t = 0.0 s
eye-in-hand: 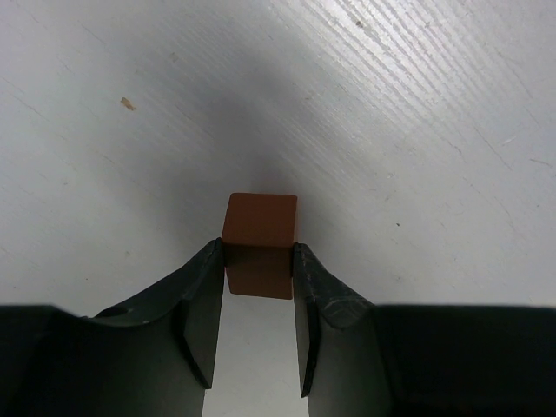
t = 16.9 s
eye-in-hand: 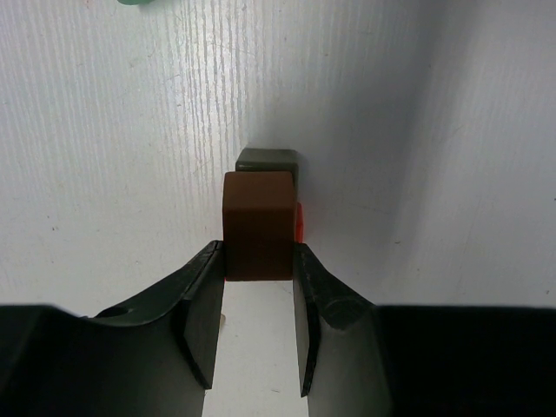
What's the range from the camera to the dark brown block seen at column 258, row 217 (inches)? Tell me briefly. About 5.5 inches.
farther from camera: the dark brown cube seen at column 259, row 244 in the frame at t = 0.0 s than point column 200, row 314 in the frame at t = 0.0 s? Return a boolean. True
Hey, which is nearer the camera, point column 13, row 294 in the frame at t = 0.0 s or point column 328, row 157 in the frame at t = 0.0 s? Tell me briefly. Point column 328, row 157 in the frame at t = 0.0 s, by the look of it.
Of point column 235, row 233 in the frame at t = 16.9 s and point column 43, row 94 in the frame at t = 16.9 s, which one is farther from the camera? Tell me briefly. The more distant is point column 43, row 94 in the frame at t = 16.9 s.
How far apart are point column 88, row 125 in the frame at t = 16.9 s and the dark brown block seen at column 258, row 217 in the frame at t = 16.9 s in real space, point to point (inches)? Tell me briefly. 4.4 inches
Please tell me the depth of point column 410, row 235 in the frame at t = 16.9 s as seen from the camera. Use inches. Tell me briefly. It's 7.8 inches away.
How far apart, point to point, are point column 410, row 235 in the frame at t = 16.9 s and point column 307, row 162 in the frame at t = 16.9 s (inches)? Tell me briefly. It's about 3.0 inches.
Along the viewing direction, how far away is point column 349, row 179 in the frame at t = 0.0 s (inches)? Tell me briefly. Maybe 6.2 inches.
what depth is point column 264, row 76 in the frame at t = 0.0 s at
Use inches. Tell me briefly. Approximately 5.5 inches.
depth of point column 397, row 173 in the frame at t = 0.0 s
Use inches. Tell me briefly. The camera is 6.1 inches from point column 397, row 173 in the frame at t = 0.0 s.
